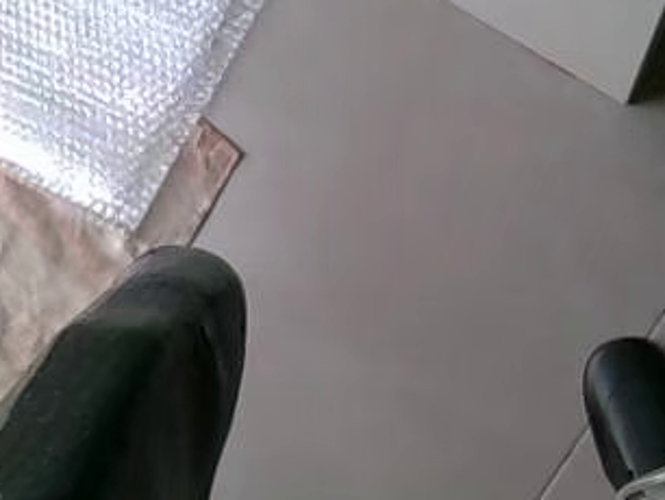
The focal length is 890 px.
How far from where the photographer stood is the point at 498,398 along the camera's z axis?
2.126 ft

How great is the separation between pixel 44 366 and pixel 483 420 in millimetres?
605

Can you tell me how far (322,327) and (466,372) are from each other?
11.4 centimetres

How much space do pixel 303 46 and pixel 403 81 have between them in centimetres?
8.2

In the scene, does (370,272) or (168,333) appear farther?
(370,272)

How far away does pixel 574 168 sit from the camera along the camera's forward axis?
2.063 ft

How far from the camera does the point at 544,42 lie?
0.571m

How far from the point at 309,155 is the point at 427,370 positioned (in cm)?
18.5

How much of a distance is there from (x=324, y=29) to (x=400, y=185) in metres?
0.132

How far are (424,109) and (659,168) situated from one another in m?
0.176

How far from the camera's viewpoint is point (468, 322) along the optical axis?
0.652m

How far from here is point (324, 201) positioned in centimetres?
67.6

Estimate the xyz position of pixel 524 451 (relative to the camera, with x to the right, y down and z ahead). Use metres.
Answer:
(0.142, 0.149, 0.644)

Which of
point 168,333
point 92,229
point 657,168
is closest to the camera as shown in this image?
point 168,333

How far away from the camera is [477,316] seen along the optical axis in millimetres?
651

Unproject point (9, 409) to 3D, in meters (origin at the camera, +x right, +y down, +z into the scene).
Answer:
(-0.024, 0.012, 0.070)

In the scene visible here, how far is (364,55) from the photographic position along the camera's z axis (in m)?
0.664

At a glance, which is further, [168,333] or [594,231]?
[594,231]

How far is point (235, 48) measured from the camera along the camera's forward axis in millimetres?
686

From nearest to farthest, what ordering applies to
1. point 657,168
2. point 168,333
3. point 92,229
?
point 168,333, point 657,168, point 92,229

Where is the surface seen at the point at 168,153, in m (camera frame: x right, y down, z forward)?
(-0.125, -0.075, 0.701)

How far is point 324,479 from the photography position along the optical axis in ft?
2.239

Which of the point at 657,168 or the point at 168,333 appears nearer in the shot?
the point at 168,333
